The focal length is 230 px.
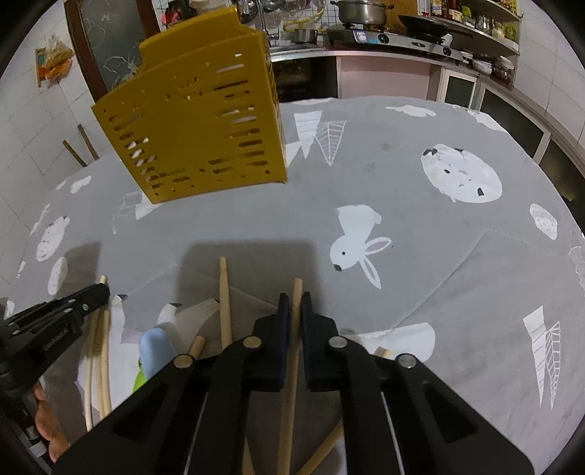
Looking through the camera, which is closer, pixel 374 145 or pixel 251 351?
pixel 251 351

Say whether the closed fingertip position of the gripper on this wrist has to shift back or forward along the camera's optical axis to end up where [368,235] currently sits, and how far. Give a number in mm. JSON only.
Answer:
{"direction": "forward", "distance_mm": 24}

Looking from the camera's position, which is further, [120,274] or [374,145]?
[374,145]

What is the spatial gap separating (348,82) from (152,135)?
948 mm

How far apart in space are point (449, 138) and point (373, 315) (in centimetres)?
24.9

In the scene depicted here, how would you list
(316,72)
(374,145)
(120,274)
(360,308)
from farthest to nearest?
(316,72) → (374,145) → (120,274) → (360,308)

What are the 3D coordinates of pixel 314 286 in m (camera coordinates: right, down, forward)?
(0.013, 0.029, 0.137)

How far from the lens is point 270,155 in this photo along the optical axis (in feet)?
0.58

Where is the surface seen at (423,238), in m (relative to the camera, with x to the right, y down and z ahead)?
(0.095, -0.001, 0.145)

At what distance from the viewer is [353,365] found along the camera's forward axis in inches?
2.47

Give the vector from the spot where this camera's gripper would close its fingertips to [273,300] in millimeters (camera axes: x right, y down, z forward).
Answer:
(-13, 1, 5)

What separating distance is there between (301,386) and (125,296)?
154 mm

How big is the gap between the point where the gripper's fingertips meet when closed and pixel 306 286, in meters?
0.01

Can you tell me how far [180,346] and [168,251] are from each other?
8.1 centimetres

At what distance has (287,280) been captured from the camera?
0.464ft

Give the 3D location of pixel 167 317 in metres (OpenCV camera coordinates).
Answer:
(-0.088, 0.054, 0.133)

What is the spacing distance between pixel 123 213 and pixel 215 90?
178 mm

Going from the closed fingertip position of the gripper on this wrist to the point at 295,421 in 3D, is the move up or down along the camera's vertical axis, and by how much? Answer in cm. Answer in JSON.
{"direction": "down", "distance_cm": 6.1}

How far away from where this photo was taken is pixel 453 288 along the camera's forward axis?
12.1cm

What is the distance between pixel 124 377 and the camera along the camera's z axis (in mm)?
106

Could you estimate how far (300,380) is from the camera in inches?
4.18

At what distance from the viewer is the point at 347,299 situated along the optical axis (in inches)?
5.10

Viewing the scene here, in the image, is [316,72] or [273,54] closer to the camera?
[273,54]

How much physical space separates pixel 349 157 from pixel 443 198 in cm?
9.7

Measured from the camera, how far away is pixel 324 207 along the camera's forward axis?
6.76 inches

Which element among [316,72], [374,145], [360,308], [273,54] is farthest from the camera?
[316,72]

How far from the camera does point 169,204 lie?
20.0cm
